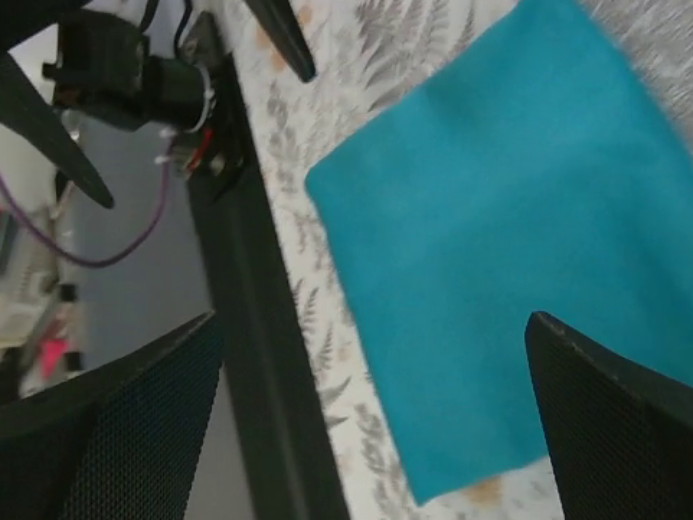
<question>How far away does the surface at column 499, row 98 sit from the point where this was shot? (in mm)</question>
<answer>about 287 mm</answer>
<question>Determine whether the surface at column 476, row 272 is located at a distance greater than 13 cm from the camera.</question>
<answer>yes</answer>
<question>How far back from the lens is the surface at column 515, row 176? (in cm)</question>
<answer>about 27.7 cm</answer>
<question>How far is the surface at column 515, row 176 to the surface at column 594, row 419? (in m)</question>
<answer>about 0.192 m</answer>
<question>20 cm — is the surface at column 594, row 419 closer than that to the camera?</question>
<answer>yes</answer>
